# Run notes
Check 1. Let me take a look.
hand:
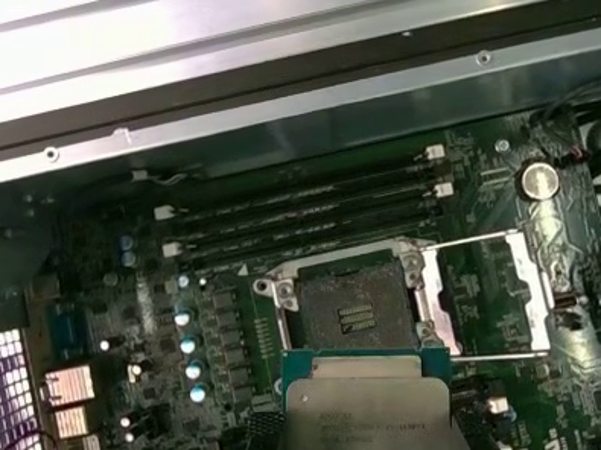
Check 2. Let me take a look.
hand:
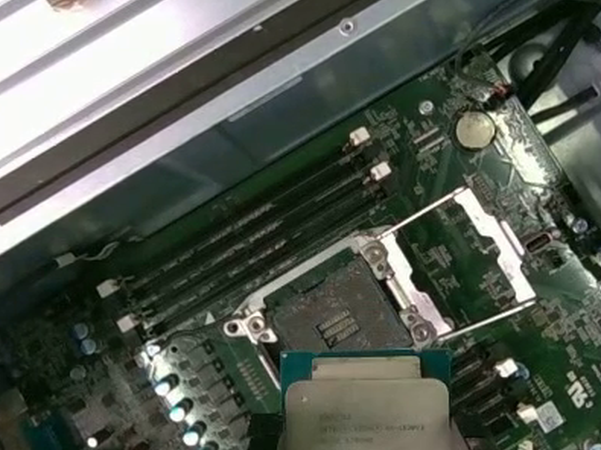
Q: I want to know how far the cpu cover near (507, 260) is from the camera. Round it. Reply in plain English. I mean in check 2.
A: Estimated at 26 cm.
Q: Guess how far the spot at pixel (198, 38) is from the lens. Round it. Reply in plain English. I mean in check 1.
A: 36 cm.
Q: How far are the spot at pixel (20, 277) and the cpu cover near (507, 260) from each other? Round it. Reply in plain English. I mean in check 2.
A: Roughly 21 cm in a straight line.
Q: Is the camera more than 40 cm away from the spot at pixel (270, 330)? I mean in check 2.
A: no
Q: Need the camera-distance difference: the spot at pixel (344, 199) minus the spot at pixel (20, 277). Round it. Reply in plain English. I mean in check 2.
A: The spot at pixel (344, 199) sits 5 cm further back.
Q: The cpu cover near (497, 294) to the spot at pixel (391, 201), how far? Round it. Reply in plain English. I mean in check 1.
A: About 8 cm apart.
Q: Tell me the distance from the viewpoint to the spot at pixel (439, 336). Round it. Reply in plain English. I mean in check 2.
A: Somewhere near 30 cm.
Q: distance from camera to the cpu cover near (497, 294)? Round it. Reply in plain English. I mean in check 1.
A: Close to 32 cm.
